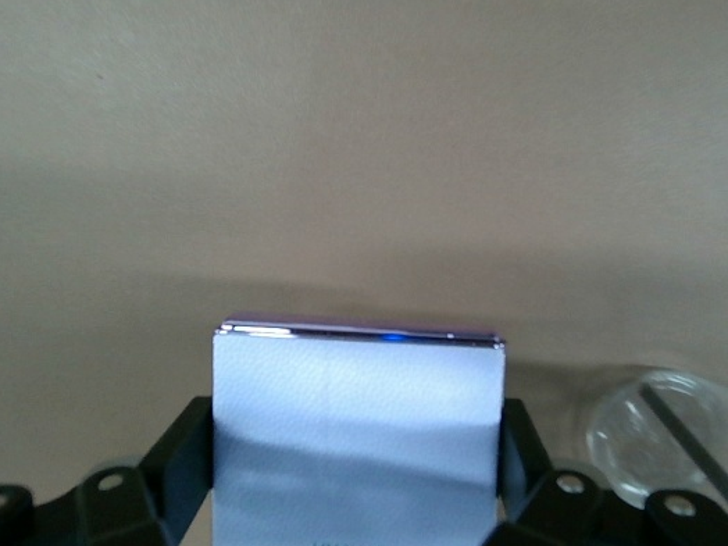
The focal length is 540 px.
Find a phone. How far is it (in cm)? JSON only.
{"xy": [359, 428], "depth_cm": 13.4}
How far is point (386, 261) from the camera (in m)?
0.22
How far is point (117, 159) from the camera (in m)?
0.21
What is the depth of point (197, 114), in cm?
21.2
